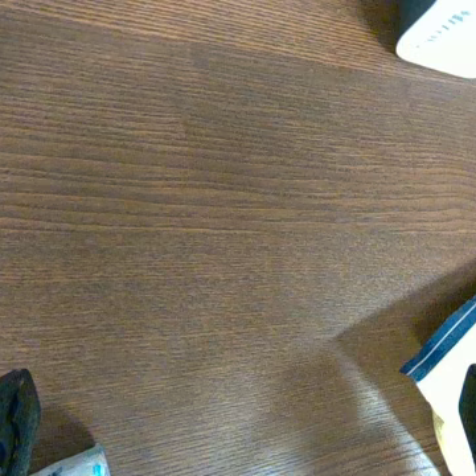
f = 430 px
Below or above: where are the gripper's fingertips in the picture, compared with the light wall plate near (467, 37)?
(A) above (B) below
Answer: (B)
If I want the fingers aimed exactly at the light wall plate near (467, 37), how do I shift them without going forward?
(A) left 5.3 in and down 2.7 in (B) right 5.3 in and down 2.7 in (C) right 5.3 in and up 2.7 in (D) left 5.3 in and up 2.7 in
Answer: (C)
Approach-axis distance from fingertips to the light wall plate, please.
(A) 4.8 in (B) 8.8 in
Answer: (B)
